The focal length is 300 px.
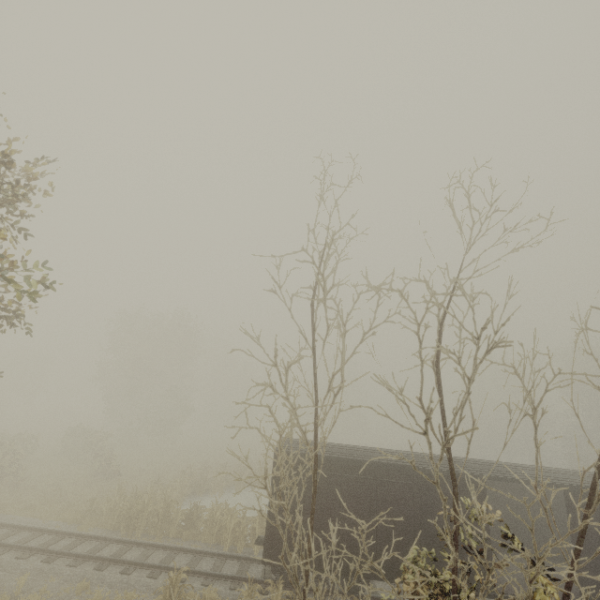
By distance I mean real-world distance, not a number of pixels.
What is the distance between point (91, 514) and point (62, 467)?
11.2 meters

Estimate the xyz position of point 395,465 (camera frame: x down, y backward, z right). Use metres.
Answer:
(6.27, -11.38, 3.61)

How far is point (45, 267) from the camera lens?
14.7 ft

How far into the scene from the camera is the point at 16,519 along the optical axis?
14.7 metres

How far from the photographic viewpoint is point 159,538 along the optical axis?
14312 millimetres

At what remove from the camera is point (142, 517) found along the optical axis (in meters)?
14.6

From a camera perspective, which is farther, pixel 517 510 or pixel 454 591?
pixel 517 510

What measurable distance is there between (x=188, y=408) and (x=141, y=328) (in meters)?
12.6

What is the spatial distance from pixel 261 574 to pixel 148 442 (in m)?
34.2

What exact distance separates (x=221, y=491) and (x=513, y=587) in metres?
18.9

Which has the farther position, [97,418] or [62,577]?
[97,418]

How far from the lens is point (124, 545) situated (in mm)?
13008

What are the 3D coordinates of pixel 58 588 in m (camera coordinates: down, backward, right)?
(9.84, -10.24, -8.24)

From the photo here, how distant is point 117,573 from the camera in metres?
11.1

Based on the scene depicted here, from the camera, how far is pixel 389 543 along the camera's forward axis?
34.9 ft

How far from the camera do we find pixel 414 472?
11328 mm

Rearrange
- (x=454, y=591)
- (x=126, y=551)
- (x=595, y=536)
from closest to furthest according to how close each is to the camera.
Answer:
(x=454, y=591)
(x=595, y=536)
(x=126, y=551)

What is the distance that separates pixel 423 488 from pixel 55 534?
15848mm

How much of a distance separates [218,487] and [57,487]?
1051 cm

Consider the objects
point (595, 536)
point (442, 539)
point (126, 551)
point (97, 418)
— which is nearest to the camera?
point (442, 539)

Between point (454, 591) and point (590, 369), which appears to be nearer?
point (454, 591)
